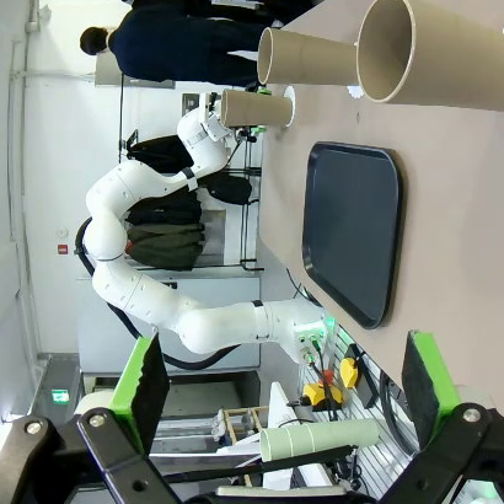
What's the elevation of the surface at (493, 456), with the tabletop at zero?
24.9 cm

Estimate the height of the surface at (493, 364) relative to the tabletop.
0.0 cm

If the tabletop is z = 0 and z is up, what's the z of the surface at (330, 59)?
6.8 cm

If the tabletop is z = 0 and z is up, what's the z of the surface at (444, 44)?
13.2 cm

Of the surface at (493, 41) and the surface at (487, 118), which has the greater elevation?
the surface at (493, 41)

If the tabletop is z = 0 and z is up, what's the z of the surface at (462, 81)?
10.7 cm

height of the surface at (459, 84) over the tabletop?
10.9 cm

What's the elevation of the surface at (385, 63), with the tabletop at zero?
13.4 cm

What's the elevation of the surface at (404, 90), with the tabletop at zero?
15.3 cm

